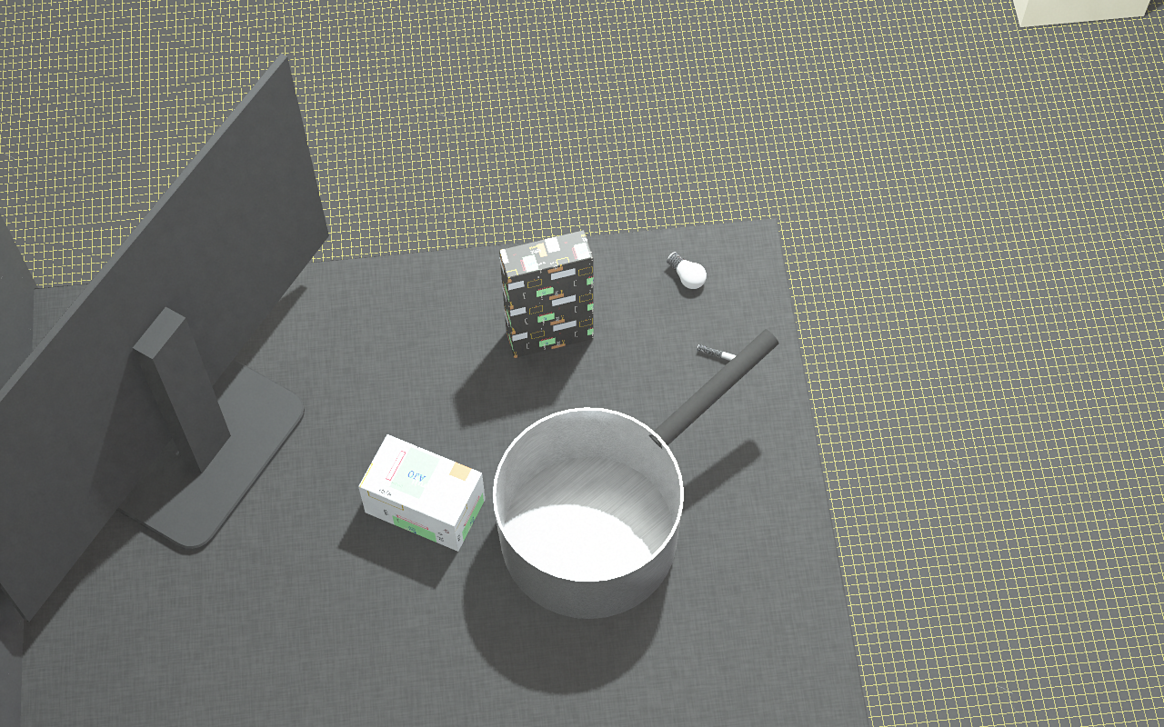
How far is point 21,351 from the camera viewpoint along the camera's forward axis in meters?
2.193

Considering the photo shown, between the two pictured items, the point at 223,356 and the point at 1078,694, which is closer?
the point at 223,356

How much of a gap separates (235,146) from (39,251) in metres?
1.445

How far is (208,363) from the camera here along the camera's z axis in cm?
210.3

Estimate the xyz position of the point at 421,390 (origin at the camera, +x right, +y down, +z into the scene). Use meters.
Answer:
(-0.184, 0.031, 2.215)

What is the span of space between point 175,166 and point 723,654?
1658mm

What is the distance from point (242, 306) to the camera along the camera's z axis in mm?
2111

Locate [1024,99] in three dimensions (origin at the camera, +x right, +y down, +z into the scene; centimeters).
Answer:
(77.3, -46.2, 338.1)

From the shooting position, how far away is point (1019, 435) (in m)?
3.073

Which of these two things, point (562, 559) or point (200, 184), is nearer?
point (200, 184)

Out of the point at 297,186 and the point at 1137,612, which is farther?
the point at 1137,612

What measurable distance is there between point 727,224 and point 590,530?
43.1 centimetres

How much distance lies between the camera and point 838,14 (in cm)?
347.3

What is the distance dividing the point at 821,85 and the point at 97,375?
1.823 m

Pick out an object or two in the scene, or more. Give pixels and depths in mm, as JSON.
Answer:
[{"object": "bulb", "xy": [687, 271], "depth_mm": 2254}, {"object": "box", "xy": [547, 293], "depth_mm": 2126}]

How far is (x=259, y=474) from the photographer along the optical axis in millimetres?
2160

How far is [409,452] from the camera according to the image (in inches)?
82.67

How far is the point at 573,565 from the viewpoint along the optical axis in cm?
210.8
